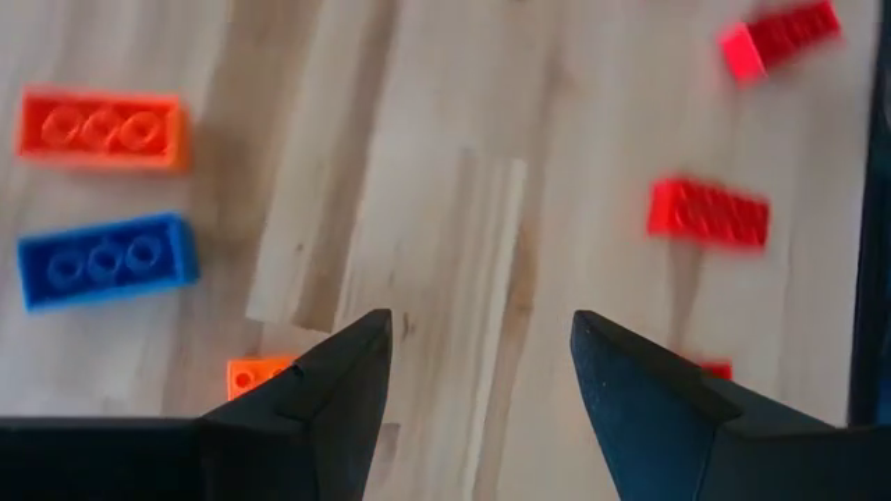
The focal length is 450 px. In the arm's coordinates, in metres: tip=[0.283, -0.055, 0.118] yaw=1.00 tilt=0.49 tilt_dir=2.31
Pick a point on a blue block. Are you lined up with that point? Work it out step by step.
Blue block: pixel (125, 258)
Where the gripper would land: (433, 320)
Offset right in the picture ≈ -0.143 m
Offset up in the picture ≈ 0.028 m
Picture right, in the arm's axes = (cos(yaw), sin(yaw)) = (cos(1.00), sin(1.00)) = (0.540, 0.841)
Picture up, in the arm's axes = (-sin(yaw), cos(yaw)) = (-0.841, 0.540)
Move = offset right × picture right + offset up × picture up = -0.143 × (0.540, 0.841) + 0.028 × (-0.841, 0.540) = (-0.101, -0.105) m
New position = tip + move = (0.283, -0.055) + (-0.101, -0.105) = (0.182, -0.160) m
Length of the move = √((-0.101)² + (-0.105)²) = 0.146 m
Lined up (within 0.02 m)? 0.146 ≥ 0.02, so no
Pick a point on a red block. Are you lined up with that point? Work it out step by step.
Red block: pixel (710, 215)
Where the gripper would land: (433, 320)
Offset right in the picture ≈ 0.151 m
Offset up in the picture ≈ 0.058 m
Picture right, in the arm's axes = (cos(yaw), sin(yaw)) = (cos(1.00), sin(1.00)) = (0.540, 0.841)
Picture up, in the arm's axes = (-sin(yaw), cos(yaw)) = (-0.841, 0.540)
Move = offset right × picture right + offset up × picture up = 0.151 × (0.540, 0.841) + 0.058 × (-0.841, 0.540) = (0.033, 0.158) m
New position = tip + move = (0.283, -0.055) + (0.033, 0.158) = (0.316, 0.103) m
Length of the move = √(0.033² + 0.158²) = 0.161 m
Lined up (within 0.02 m)? 0.161 ≥ 0.02, so no
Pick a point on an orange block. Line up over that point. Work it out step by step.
Orange block: pixel (103, 131)
Where the gripper would land: (433, 320)
Offset right in the picture ≈ -0.157 m
Offset up in the picture ≈ 0.087 m
Picture right, in the arm's axes = (cos(yaw), sin(yaw)) = (cos(1.00), sin(1.00)) = (0.540, 0.841)
Picture up, in the arm's axes = (-sin(yaw), cos(yaw)) = (-0.841, 0.540)
Move = offset right × picture right + offset up × picture up = -0.157 × (0.540, 0.841) + 0.087 × (-0.841, 0.540) = (-0.158, -0.085) m
New position = tip + move = (0.283, -0.055) + (-0.158, -0.085) = (0.125, -0.140) m
Length of the move = √((-0.158)² + (-0.085)²) = 0.179 m
Lined up before moving (within 0.02 m)? 0.179 ≥ 0.02, so no
